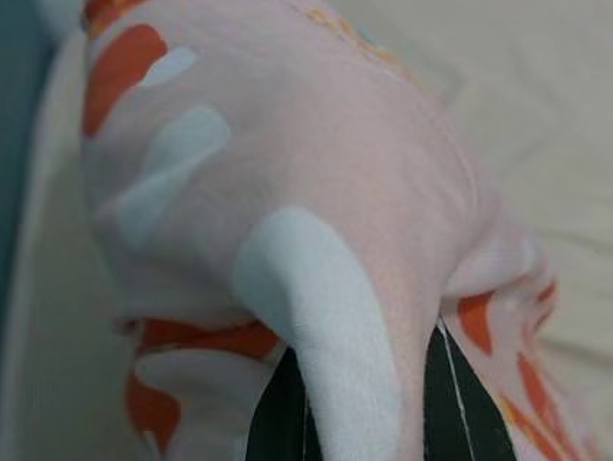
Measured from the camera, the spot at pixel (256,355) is 11.5cm away.
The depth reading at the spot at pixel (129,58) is 19.4cm.
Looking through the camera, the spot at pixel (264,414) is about 7.3cm away.
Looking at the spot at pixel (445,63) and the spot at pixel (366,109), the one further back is the spot at pixel (445,63).
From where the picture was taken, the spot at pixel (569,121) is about 66.3cm away.
